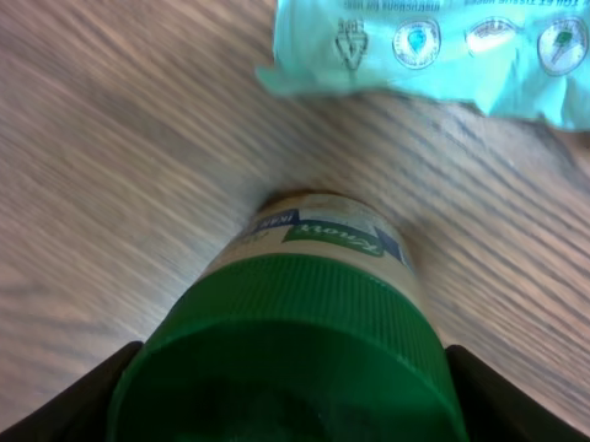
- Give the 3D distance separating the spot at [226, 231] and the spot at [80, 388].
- 0.087 m
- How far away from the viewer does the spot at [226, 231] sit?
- 0.152 m
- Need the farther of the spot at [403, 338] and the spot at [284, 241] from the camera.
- The spot at [284, 241]
